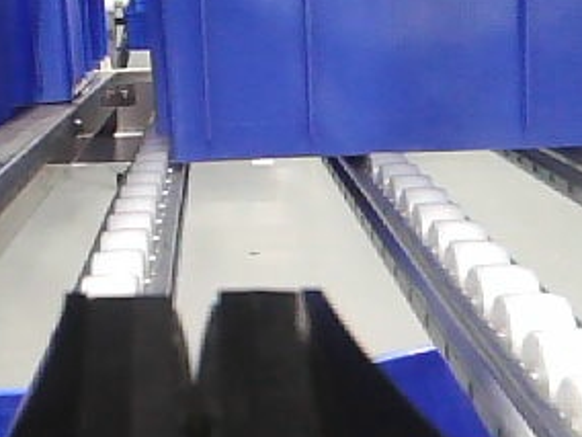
Camera-to-point at (474,277) range? I'd say 43.3 cm.
Estimate how far the point at (513,74) lies from the point at (156,261) in the physical scene. About 30.0 cm, straight-line.
Using depth, how far is the point at (93,399) from the point at (390,140)? Approximately 55.3 cm.
If I drew a straight line from the point at (248,323) to the point at (371,200), how long would it be? Somewhere around 49.1 cm.
